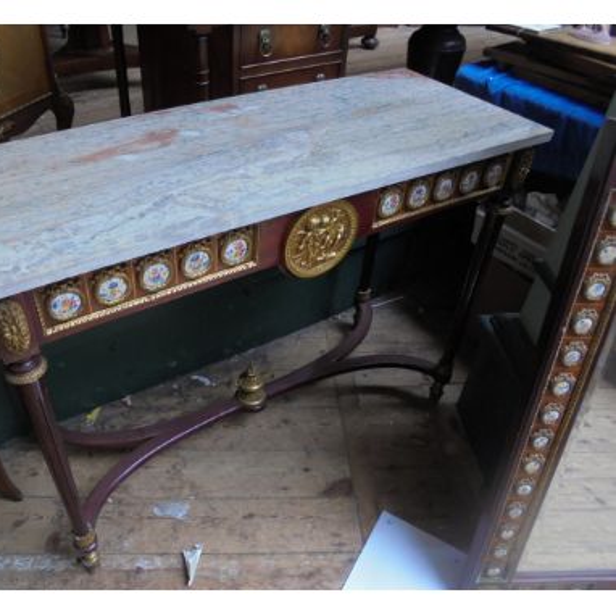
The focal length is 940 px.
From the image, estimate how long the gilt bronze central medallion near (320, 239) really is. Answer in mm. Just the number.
180
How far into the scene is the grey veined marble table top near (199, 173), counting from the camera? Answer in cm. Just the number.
184.5
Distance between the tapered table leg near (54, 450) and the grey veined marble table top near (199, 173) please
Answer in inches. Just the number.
24.5
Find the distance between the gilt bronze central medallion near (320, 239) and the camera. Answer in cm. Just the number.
188.5
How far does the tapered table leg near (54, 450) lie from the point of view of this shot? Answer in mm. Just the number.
1885
